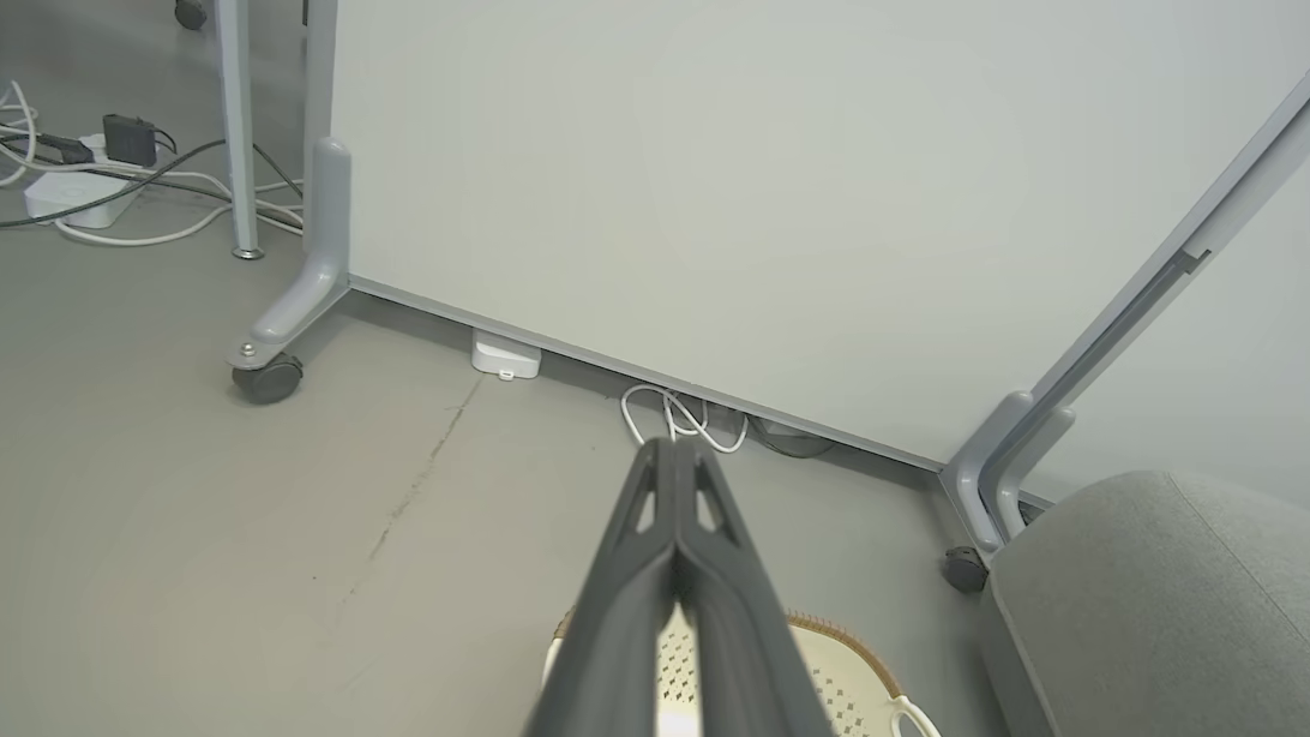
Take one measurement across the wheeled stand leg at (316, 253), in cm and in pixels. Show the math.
Physical size ≈ 29.0 cm
Endpoints: (256, 401), (350, 170)
Apparent size = √((350 - 256)² + (401 - 170)²) = 249 px
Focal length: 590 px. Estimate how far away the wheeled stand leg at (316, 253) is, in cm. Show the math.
Depth = focal length × physical size / apparent size = 590 × 29.0 / 249 = 68.7 cm
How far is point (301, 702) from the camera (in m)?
0.459
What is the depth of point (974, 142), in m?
0.646
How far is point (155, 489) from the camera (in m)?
0.539
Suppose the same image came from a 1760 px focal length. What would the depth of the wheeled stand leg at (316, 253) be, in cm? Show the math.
Depth = focal length × physical size / apparent size = 1760 × 29.0 / 249 = 205.0 cm
